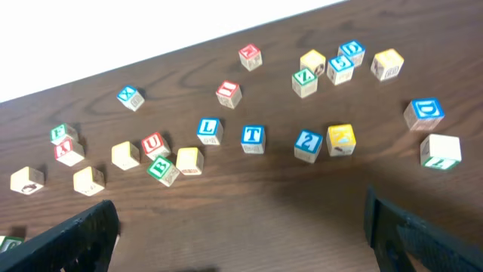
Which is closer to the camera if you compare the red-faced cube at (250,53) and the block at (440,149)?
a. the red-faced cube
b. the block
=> b
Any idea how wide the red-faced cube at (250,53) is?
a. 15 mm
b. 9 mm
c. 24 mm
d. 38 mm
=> d
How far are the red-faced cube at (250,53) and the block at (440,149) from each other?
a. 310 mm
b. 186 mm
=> a
